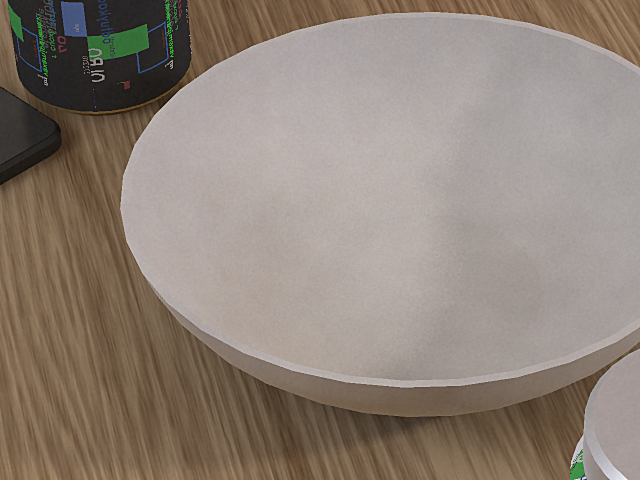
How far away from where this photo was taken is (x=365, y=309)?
835 mm

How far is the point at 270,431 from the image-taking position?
798 mm

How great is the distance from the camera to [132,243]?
794 mm

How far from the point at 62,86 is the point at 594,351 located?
0.860ft

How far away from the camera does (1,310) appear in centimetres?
84.8

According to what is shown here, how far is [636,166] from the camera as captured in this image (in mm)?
853

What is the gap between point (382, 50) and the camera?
0.889 m

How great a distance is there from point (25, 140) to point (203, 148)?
82 millimetres

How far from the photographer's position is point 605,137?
865 millimetres

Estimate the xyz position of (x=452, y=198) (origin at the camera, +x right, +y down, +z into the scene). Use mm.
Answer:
(46, -14, 878)

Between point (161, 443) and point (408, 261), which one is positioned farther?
point (408, 261)

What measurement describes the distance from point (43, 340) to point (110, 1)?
13.4cm

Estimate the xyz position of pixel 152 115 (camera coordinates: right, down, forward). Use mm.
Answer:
(-62, -46, 930)

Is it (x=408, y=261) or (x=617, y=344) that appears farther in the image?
(x=408, y=261)

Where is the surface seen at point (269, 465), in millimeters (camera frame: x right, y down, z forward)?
(-16, 70, 786)

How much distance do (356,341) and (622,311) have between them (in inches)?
3.43

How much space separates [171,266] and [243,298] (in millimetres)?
30

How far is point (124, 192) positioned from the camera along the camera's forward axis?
2.673 ft

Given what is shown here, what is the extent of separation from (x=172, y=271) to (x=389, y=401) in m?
0.104

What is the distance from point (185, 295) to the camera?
0.811 metres
